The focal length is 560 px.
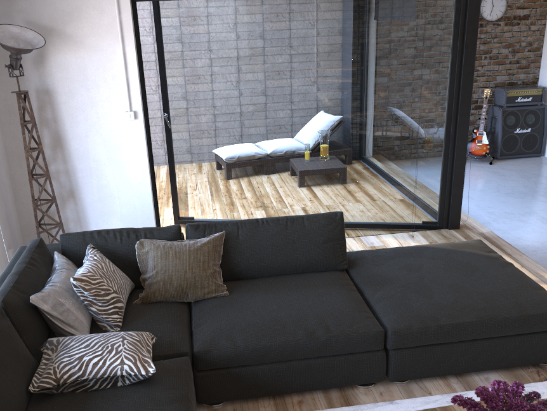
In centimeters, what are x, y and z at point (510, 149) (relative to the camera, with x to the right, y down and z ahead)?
(324, -76, 779)

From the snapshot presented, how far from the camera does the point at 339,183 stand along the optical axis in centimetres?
497

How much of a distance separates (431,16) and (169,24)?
2.12 meters

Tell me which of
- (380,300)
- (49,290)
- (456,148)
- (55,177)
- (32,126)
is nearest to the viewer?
(49,290)

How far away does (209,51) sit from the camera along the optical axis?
474cm

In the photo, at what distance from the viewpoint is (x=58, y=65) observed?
3889mm

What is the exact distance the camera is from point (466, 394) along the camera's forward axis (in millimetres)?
2818

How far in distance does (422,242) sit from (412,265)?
1.35m

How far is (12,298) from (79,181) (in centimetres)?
180

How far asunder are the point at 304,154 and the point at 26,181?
225 centimetres

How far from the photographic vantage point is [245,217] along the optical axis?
17.0ft

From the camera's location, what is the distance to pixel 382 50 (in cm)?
456

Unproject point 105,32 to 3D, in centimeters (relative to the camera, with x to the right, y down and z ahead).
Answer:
(-115, -118, 387)

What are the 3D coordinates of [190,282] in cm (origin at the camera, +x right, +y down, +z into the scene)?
(-45, 42, 305)

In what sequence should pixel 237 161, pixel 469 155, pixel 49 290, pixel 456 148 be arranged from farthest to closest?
pixel 469 155 > pixel 237 161 > pixel 456 148 > pixel 49 290

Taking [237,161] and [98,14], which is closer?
[98,14]

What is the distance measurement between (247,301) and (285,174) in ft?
7.04

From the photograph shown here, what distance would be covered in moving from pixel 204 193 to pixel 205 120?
0.68m

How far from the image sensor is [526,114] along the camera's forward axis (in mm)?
7712

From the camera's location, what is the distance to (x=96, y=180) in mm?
4183

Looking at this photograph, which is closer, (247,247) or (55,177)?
(247,247)

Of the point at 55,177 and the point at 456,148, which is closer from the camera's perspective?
the point at 55,177

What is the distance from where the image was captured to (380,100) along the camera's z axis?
469cm
